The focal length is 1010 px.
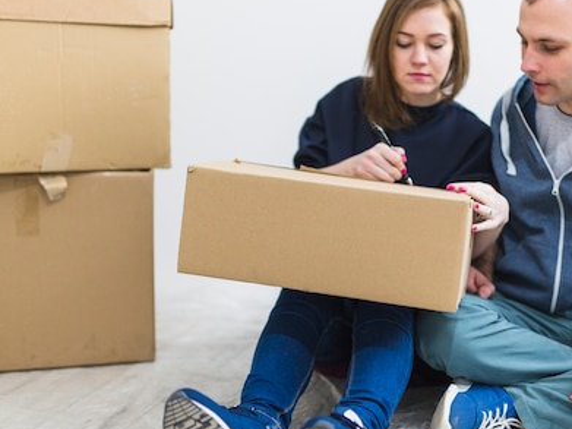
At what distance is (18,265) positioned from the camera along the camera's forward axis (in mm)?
1689

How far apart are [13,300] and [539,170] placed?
2.88 ft

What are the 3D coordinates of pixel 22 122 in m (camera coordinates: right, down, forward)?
(-0.41, -0.14, 1.61)

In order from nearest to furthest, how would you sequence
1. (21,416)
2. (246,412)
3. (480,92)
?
(246,412)
(21,416)
(480,92)

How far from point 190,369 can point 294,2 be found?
862 millimetres

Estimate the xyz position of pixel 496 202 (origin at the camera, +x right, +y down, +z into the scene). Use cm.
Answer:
(31, -2, 146)

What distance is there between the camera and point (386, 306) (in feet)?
4.70

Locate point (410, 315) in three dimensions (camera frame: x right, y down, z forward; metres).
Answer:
(0.18, 0.14, 1.44)

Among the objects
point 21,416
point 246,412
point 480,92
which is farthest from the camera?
point 480,92

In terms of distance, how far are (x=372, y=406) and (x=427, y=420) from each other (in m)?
0.28

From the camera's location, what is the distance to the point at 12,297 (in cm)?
170

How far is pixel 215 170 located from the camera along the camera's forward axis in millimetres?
1286

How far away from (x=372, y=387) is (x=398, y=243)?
186 millimetres

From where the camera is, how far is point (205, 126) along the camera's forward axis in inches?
90.3

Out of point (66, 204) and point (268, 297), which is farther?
point (268, 297)

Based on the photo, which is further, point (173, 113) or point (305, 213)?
point (173, 113)

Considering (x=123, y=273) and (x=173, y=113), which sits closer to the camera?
(x=123, y=273)

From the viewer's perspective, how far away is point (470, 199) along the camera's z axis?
1257mm

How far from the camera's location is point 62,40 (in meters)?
1.62

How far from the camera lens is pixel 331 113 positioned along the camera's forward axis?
1683 mm

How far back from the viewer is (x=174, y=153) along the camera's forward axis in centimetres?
231

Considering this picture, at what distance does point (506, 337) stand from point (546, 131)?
335 millimetres

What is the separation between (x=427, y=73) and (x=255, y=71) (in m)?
0.72
